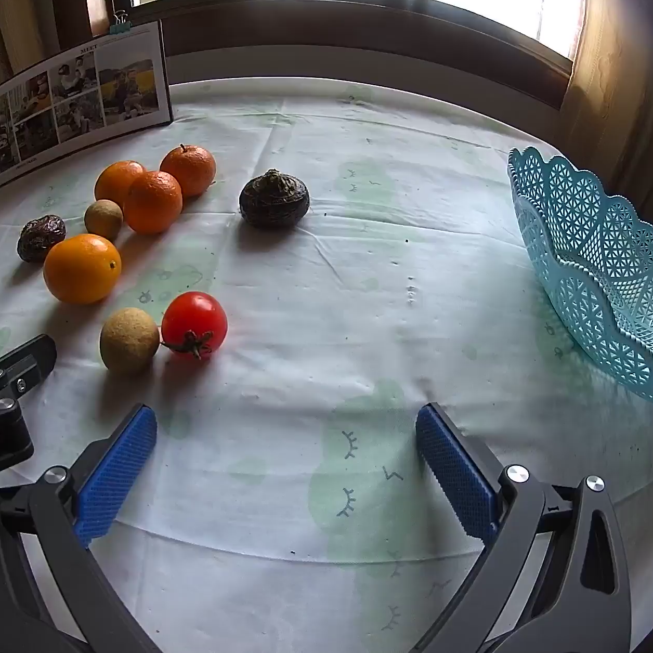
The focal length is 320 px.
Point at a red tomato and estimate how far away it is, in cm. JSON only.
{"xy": [195, 325], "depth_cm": 11.6}
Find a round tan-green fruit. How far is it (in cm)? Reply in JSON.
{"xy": [129, 341], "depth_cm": 11.4}
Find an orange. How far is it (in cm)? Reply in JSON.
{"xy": [82, 266], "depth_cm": 12.9}
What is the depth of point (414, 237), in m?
0.174
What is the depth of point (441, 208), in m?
0.194
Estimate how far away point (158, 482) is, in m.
0.100
